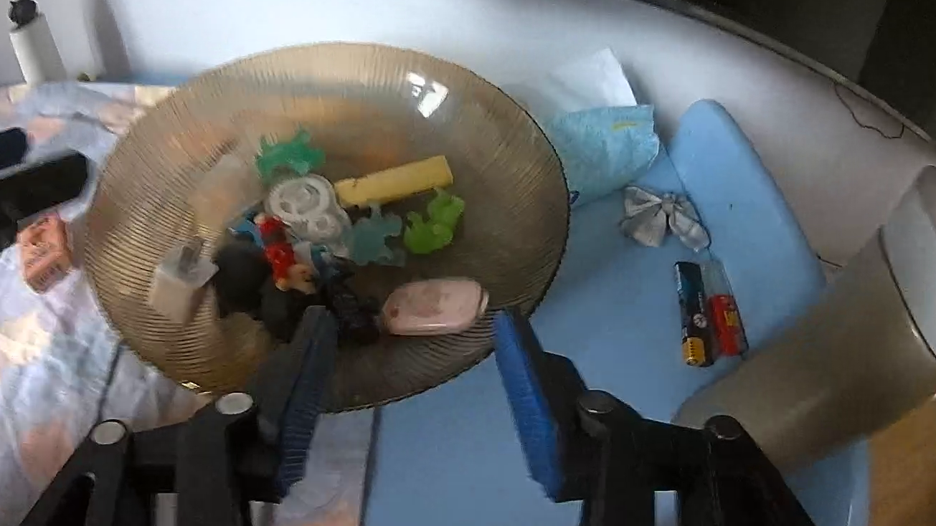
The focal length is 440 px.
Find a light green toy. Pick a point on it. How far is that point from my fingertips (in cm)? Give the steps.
Where the fingertips would meet: at (414, 327), depth ≈ 12.9 cm
Light green toy: at (432, 235), depth ≈ 26.6 cm
Ahead = object depth - fingertip depth = 26.6 - 12.9 = 13.7 cm
Right of the fingertips ≈ 1.2 cm
Down from the fingertips ≈ -1.8 cm
Total distance = √(ahead² + right² + down²) = √(13.7² + 1.2² + (-1.8)²) = 13.9 cm
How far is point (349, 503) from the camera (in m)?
0.176
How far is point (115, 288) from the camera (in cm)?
18.2
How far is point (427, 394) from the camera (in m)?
0.218
